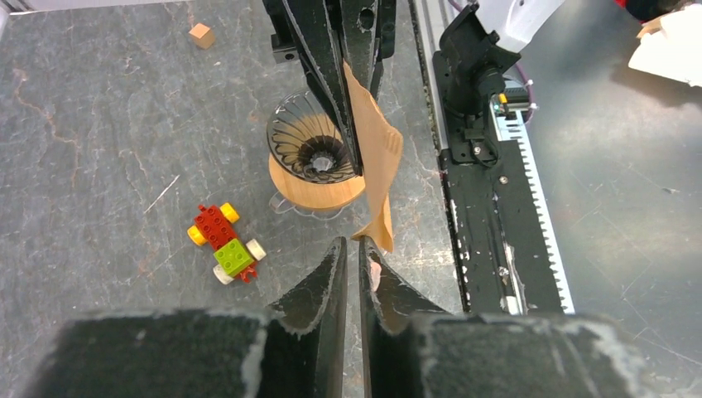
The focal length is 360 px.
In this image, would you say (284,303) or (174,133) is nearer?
(284,303)

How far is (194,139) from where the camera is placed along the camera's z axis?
529 mm

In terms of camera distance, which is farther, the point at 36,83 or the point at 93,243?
the point at 36,83

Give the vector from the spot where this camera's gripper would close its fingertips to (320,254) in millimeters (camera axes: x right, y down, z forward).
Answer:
(-45, 52, 316)

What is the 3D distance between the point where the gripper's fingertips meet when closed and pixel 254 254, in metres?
0.32

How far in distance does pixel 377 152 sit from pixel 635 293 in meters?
0.46

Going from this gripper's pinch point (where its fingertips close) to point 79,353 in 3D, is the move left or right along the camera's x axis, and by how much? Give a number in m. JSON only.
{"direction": "left", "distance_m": 0.023}

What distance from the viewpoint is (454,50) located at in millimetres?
422

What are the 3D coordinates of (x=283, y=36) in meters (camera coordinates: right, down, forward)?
(-0.044, -0.099, 0.216)

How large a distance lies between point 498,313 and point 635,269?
0.616 feet

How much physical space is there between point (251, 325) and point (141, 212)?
53.8 centimetres

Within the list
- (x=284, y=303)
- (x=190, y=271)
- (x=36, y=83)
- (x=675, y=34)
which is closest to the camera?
(x=284, y=303)

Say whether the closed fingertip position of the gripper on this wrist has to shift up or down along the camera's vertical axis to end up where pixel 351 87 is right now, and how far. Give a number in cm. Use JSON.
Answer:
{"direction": "up", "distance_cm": 7.5}

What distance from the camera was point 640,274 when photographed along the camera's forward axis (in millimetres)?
448

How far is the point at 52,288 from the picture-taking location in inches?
17.83

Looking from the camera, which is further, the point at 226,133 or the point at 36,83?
the point at 36,83

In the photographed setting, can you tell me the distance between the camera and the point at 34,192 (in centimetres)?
50.1

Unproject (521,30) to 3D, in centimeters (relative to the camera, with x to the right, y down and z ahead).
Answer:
(17.6, -18.2, 38.1)

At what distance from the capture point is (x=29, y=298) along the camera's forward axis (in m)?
0.45

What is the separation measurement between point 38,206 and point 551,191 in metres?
0.71

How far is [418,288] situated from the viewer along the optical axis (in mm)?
448

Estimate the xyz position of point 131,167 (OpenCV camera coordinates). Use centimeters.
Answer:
(-32.5, -4.6, 51.3)

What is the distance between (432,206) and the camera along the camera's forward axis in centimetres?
48.7

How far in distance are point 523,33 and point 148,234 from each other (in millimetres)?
520

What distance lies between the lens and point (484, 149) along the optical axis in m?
0.51

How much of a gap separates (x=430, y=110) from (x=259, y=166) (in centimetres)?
26.9

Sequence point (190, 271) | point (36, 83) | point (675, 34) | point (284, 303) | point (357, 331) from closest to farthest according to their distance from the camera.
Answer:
1. point (284, 303)
2. point (357, 331)
3. point (190, 271)
4. point (675, 34)
5. point (36, 83)
